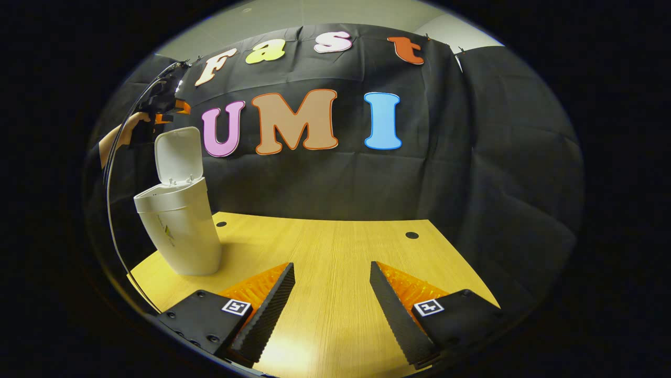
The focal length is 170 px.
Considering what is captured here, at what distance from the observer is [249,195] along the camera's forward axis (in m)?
0.736

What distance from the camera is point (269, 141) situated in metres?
0.631

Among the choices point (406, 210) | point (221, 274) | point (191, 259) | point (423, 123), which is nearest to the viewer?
point (191, 259)

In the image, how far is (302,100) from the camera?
1.856 ft

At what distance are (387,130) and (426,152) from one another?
20.5cm

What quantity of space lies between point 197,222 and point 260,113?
0.548 meters

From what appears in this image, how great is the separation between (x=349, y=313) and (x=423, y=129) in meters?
0.788

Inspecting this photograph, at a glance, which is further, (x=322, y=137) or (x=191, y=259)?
(x=322, y=137)

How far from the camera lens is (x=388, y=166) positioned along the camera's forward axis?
0.668 metres

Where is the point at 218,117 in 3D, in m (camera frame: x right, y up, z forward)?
(-0.516, 0.460, 0.571)

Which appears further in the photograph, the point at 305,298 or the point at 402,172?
the point at 402,172

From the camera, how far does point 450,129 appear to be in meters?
0.590

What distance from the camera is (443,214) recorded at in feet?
2.456

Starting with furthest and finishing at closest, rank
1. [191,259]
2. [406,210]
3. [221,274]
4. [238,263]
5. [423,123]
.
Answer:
[406,210] > [423,123] > [238,263] > [221,274] > [191,259]

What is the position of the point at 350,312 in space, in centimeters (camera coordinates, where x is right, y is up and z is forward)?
(4.3, -25.6, 29.6)

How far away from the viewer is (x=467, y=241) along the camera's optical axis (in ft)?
2.399

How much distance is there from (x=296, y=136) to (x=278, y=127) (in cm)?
9.2

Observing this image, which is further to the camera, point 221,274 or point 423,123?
point 423,123

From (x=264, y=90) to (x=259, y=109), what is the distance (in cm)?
11.4

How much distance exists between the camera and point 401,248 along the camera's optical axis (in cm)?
53.5

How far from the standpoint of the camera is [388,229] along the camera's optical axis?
67.4 cm

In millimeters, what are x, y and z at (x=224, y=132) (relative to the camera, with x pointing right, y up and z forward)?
(-480, 375, 604)

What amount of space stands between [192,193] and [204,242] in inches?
5.82
